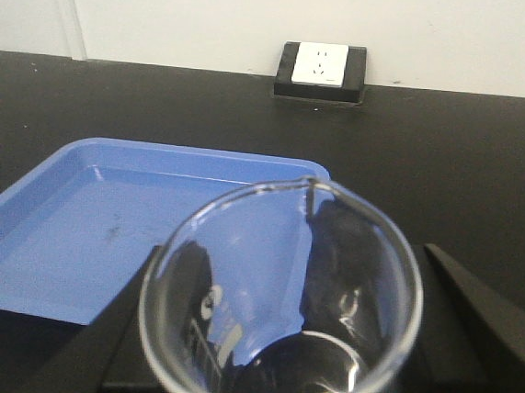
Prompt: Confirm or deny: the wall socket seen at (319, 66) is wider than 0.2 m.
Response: no

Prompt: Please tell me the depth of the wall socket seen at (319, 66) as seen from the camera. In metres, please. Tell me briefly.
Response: Roughly 0.776 m from the viewpoint.

